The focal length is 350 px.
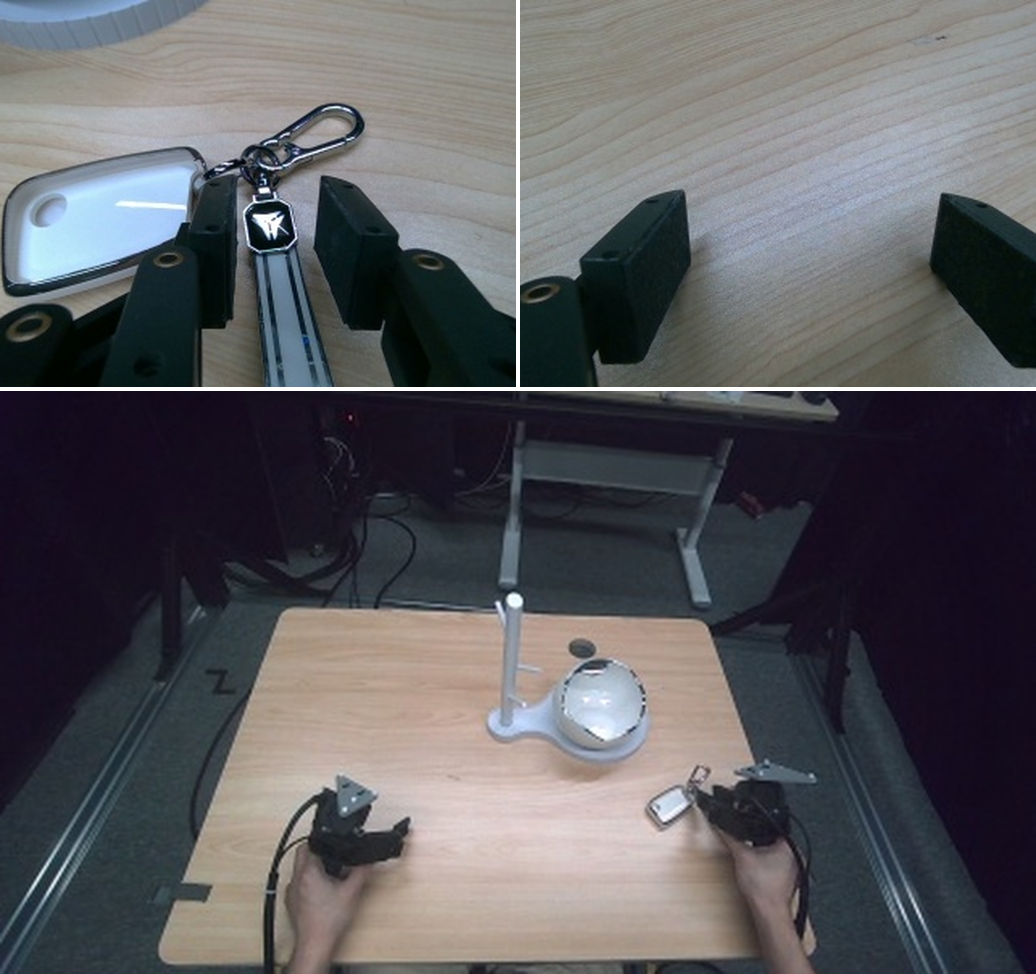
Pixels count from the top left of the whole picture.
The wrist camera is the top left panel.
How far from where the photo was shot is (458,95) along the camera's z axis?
0.147m

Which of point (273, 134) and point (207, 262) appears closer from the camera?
point (207, 262)

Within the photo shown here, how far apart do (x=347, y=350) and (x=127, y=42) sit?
0.160m

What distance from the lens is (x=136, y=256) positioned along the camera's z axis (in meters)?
0.115

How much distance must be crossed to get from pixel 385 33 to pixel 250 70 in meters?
0.067

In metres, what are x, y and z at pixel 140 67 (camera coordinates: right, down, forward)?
(-0.053, -0.058, 0.158)

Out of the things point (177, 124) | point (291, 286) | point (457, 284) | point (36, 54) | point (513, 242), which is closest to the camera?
point (457, 284)

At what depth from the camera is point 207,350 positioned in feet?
0.344

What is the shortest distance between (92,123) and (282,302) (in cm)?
11.2

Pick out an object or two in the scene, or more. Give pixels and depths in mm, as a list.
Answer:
- silver carabiner (319, 133): 140 mm
- striped strap (287, 297): 82 mm
- white key fob (102, 218): 121 mm

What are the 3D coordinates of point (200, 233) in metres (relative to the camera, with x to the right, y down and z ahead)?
(-0.012, 0.008, 0.073)

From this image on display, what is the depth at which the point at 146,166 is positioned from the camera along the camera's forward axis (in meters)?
0.128

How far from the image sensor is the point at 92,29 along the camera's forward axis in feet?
0.516

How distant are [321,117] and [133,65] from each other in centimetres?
8.9

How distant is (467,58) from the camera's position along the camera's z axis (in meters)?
0.156

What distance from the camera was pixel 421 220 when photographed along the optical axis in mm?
123

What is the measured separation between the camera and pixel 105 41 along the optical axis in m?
0.163
